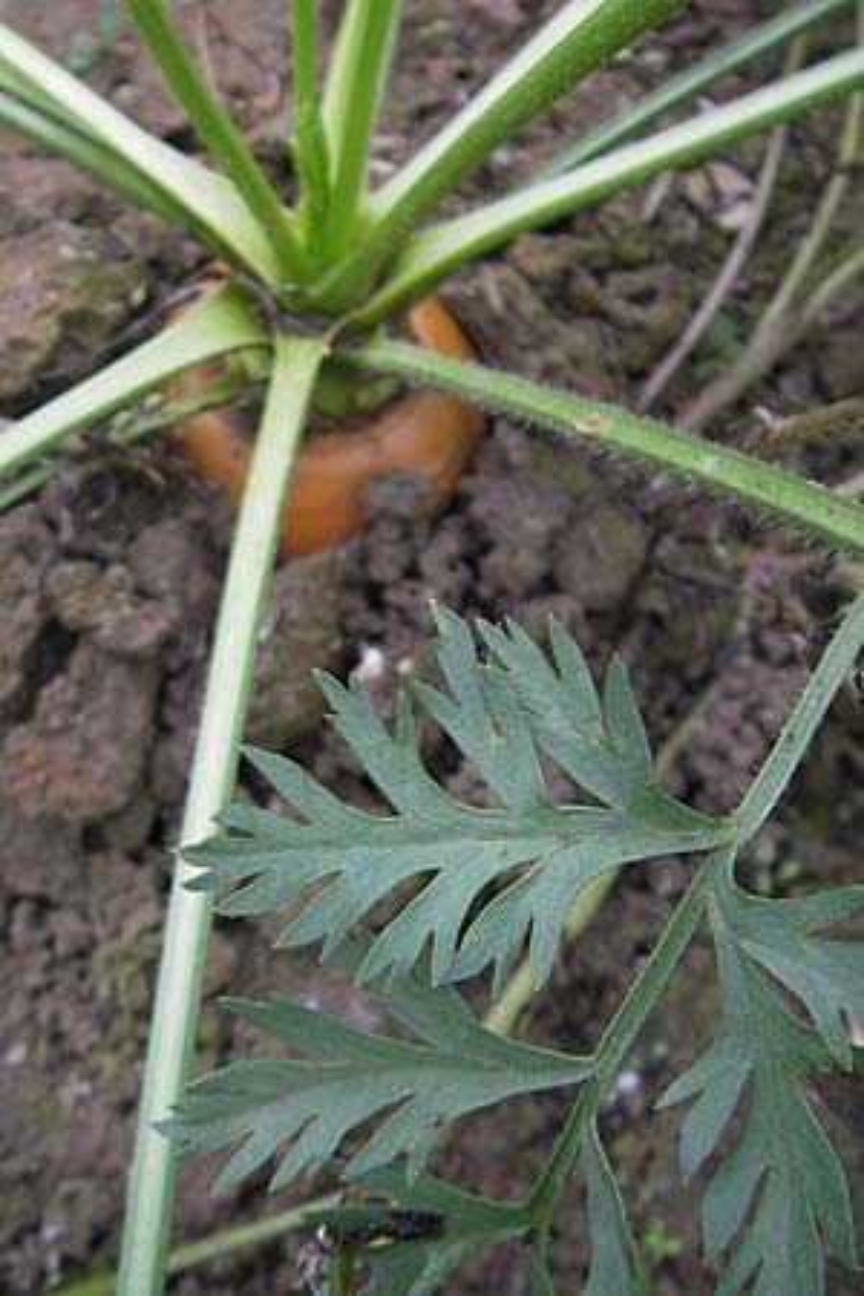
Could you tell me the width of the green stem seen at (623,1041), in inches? approx. 0.1 inches
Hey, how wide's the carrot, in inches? approx. 1.5 inches
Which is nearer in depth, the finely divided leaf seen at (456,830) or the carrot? the finely divided leaf
